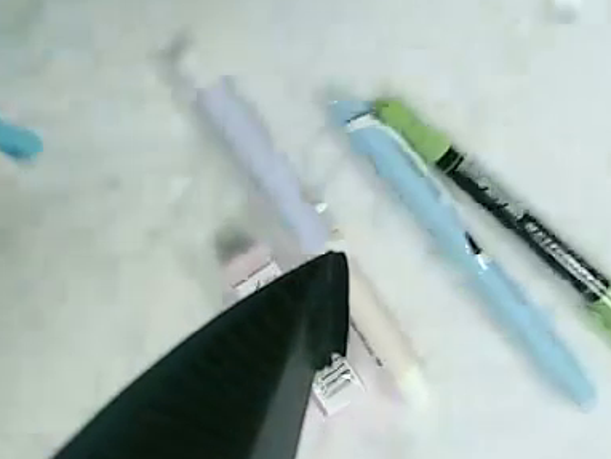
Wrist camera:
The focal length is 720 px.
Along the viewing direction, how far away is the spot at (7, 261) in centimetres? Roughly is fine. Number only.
23

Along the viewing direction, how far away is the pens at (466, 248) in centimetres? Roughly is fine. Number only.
24

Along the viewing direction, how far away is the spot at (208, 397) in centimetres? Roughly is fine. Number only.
10

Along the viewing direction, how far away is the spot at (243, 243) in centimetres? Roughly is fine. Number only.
24

